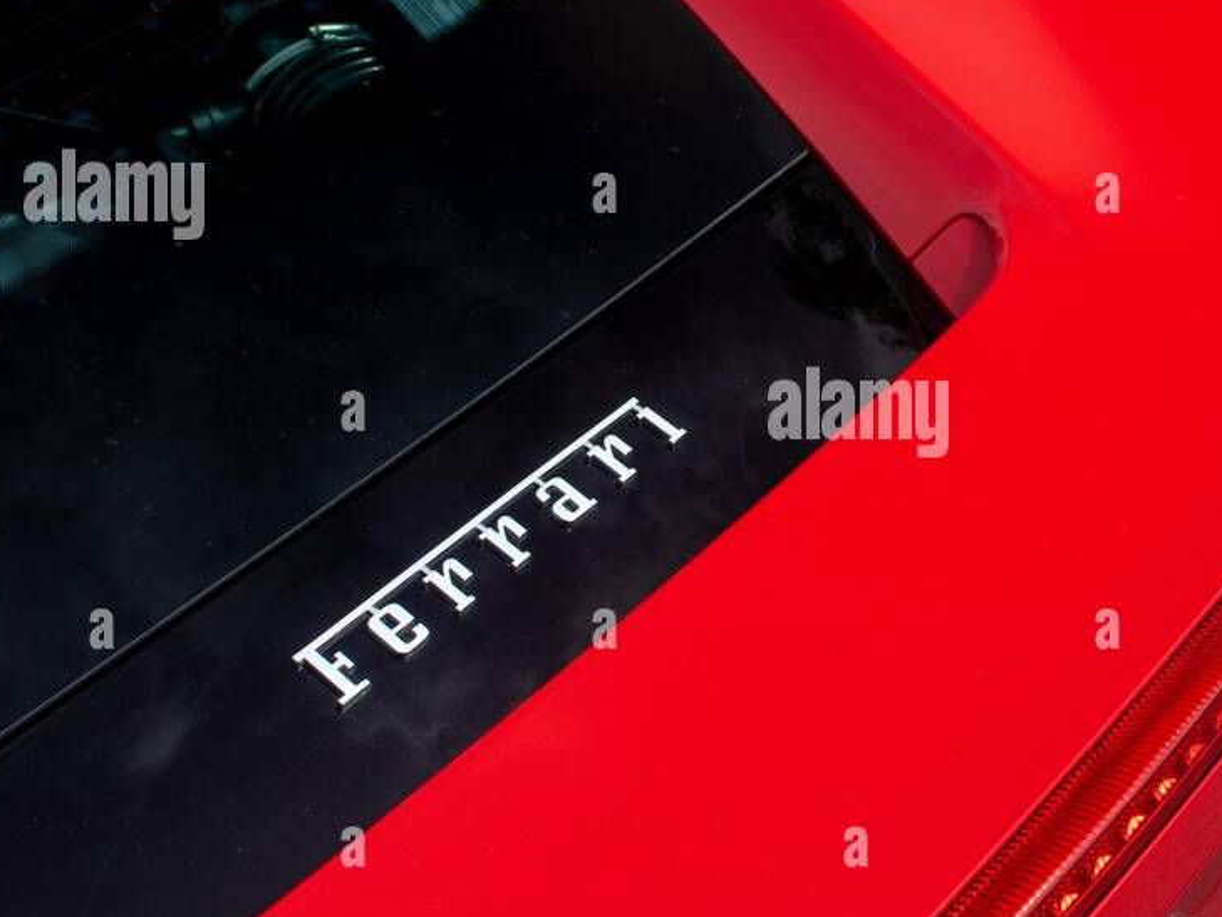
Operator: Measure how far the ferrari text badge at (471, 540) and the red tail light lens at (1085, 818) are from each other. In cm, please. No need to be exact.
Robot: 26 cm.
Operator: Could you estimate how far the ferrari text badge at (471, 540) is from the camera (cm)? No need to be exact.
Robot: 107 cm.
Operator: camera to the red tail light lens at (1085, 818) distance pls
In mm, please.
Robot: 992 mm.
